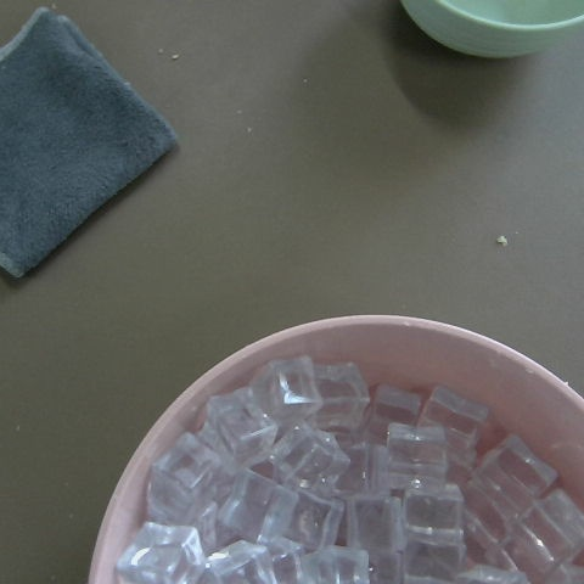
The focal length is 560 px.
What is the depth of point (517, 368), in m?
0.207
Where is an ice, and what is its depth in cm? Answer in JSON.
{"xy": [164, 554], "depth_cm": 21.0}
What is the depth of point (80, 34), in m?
0.349
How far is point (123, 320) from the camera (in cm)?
31.2
